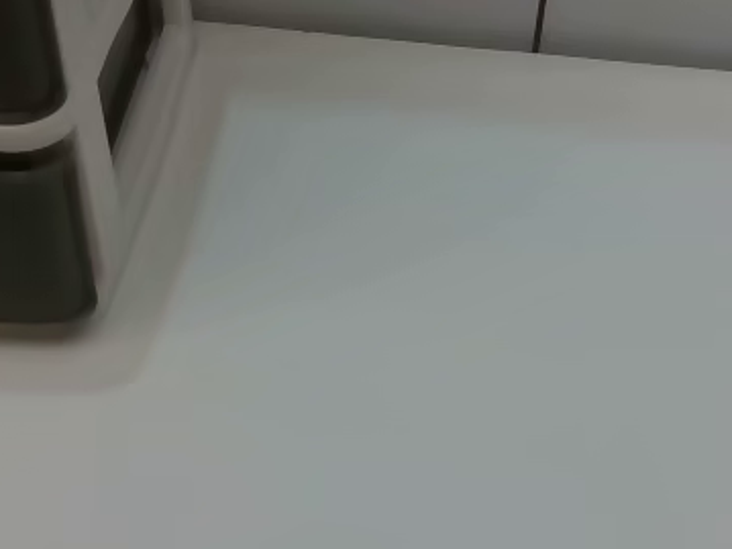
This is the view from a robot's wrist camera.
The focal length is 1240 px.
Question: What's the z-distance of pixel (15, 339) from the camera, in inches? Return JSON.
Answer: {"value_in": 19.7}

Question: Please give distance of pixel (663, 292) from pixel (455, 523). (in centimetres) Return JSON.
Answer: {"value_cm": 15.8}

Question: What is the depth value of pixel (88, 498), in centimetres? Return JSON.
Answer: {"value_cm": 44.8}

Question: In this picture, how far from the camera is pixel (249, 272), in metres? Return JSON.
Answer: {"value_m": 0.535}

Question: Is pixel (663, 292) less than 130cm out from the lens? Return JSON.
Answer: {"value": true}

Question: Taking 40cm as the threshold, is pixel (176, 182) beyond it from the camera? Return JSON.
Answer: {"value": true}

